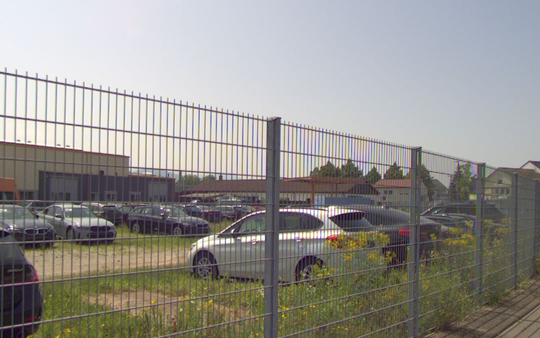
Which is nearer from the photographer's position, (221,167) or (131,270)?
(221,167)

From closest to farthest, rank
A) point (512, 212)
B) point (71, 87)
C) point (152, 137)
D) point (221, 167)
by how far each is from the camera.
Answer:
point (71, 87), point (152, 137), point (221, 167), point (512, 212)

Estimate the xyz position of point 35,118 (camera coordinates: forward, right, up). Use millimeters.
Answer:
(2320, -1173, 245)

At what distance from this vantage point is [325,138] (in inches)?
169

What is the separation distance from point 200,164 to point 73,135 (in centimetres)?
86

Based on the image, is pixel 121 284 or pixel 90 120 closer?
pixel 90 120

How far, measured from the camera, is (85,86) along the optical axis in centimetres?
256

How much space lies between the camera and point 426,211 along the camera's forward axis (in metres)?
5.81

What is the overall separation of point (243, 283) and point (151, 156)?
6.82 meters

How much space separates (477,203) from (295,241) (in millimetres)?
3162

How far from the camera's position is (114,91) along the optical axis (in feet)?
8.80

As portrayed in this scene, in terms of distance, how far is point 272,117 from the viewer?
3745 mm

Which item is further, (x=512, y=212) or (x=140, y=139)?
(x=512, y=212)

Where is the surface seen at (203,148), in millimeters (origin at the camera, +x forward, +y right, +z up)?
(3161, -436, 125)

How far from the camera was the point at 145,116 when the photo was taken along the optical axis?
2824 millimetres

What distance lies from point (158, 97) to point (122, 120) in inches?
13.3

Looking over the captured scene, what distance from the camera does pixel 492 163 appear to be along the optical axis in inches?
314

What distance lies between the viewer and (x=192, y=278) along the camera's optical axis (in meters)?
9.71

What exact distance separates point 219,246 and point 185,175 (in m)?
7.36

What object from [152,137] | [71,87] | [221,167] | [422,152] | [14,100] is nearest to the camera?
[14,100]

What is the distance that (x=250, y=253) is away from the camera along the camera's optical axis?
973cm

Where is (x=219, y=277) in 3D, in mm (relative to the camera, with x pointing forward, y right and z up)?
(10075, -1057, -2191)

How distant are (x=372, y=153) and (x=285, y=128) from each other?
1236mm
